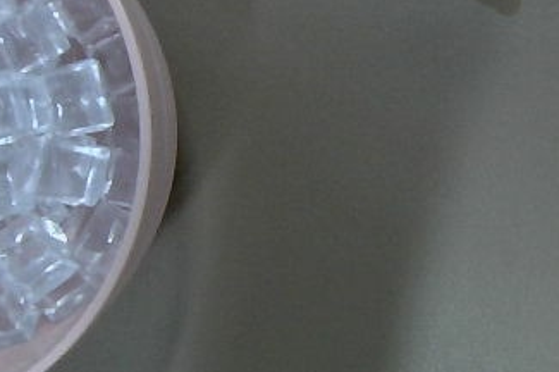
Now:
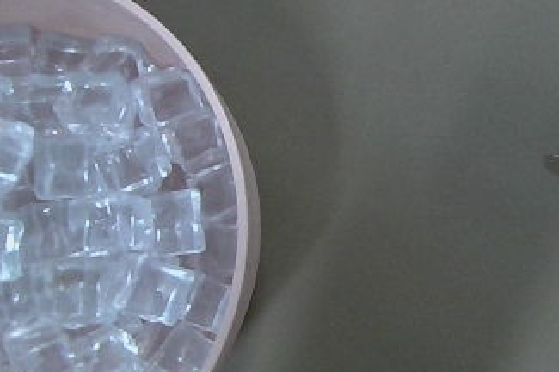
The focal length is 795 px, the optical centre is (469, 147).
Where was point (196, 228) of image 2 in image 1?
[102, 101]
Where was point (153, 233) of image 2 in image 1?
[55, 111]
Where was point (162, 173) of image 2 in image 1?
[58, 49]
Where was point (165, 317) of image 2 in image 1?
[86, 198]
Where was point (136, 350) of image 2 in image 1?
[64, 237]
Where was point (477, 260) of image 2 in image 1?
[414, 107]
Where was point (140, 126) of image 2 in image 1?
[23, 0]
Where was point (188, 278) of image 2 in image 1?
[104, 155]
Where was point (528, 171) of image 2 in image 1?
[458, 6]
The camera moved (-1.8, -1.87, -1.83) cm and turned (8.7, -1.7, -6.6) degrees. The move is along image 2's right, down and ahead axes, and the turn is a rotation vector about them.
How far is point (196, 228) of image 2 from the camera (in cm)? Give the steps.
Match in image 1: (102, 101)
Lens distortion: small
Corrected for the turn = (102, 101) rotated by (-8.7, 1.7, 6.6) degrees = (131, 181)
Shift in x = 131 - 196 = -65 px
Pixels from centre = 131 - 469 = -338 px
Depth = (focal length · move right - pixels from centre · move ahead) / shift = (795 · (-1.8) - (-338) · (-1.83)) / (-65) = (-1431 - 618.54) / (-65) = -2049.54 / (-65) = 31.5 cm
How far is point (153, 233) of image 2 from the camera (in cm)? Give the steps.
Match in image 1: (55, 111)
Lens distortion: small
Corrected for the turn = (55, 111) rotated by (-8.7, 1.7, 6.6) degrees = (84, 186)
Shift in x = 84 - 153 = -69 px
Pixels from centre = 84 - 469 = -385 px
Depth = (focal length · move right - pixels from centre · move ahead) / shift = (795 · (-1.8) - (-385) · (-1.83)) / (-69) = (-1431 - 704.55) / (-69) = -2135.55 / (-69) = 31.0 cm
